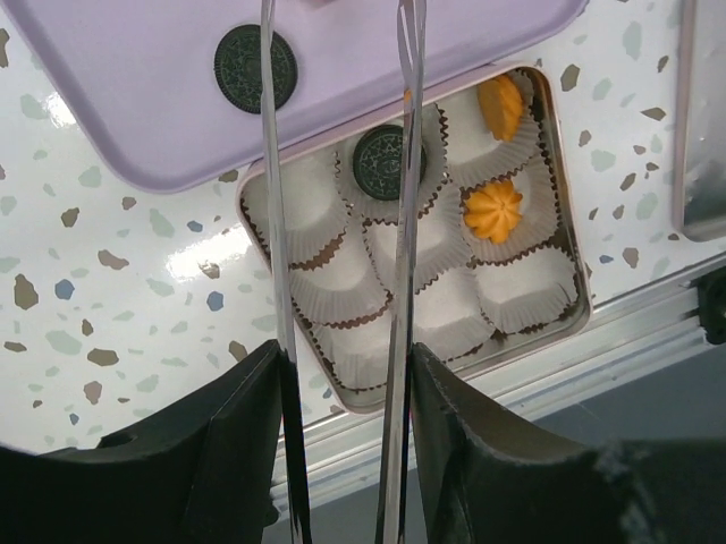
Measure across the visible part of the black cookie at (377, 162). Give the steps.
Physical size ≈ 2.9 cm
Edge pixels: (353, 161), (400, 163)
Apparent size = √((400 − 353)² + (163 − 161)²) = 47 px
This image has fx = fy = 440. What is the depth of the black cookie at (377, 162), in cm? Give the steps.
Depth = focal length × physical size ÷ apparent size = 440 × 2.9 ÷ 47 = 27.1 cm
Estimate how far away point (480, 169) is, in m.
0.277
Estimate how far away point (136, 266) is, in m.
0.300
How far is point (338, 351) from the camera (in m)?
0.327
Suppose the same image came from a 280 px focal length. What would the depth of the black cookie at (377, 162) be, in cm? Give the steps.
Depth = focal length × physical size ÷ apparent size = 280 × 2.9 ÷ 47 = 17.3 cm
